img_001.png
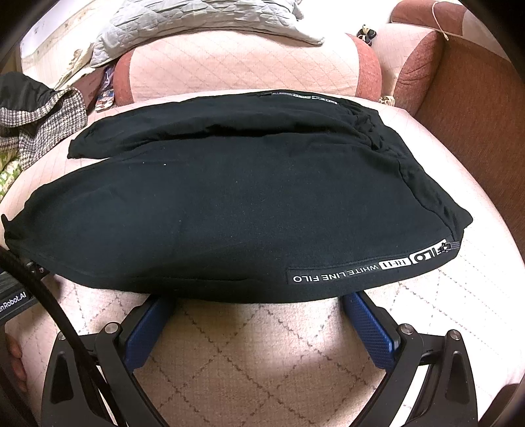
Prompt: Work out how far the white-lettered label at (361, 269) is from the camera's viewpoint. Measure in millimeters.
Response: about 105 millimeters

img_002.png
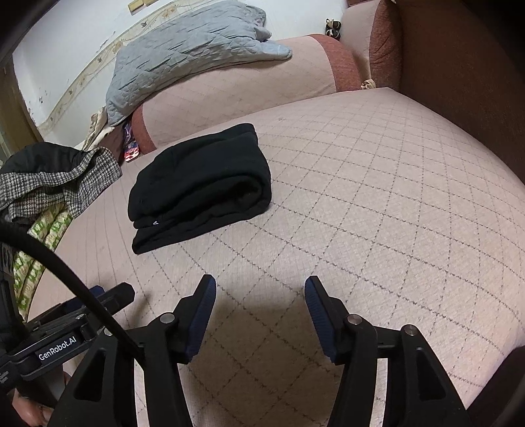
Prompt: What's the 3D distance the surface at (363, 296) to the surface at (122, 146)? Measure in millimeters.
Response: about 815 millimeters

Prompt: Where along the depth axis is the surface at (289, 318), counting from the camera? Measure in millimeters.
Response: about 130 millimeters

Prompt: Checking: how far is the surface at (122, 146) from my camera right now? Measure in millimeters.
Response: about 581 millimeters

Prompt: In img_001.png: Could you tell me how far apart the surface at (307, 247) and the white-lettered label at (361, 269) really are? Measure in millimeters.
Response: about 35 millimeters

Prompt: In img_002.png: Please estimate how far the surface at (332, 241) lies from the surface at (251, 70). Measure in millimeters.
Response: about 545 millimeters

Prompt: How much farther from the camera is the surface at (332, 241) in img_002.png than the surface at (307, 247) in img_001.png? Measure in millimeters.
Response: 45 millimeters

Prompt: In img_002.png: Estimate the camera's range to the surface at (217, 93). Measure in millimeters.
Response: about 492 millimeters

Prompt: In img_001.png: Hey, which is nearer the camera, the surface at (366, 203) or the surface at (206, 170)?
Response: the surface at (366, 203)

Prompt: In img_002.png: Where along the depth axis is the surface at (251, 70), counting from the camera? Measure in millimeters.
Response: about 450 millimeters

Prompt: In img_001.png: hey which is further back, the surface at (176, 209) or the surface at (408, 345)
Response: the surface at (176, 209)

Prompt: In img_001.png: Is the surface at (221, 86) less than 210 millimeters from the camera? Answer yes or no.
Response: no

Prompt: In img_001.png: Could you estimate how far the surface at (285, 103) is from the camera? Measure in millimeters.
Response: about 255 millimeters

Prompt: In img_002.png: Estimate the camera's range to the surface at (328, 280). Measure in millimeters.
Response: about 140 millimeters

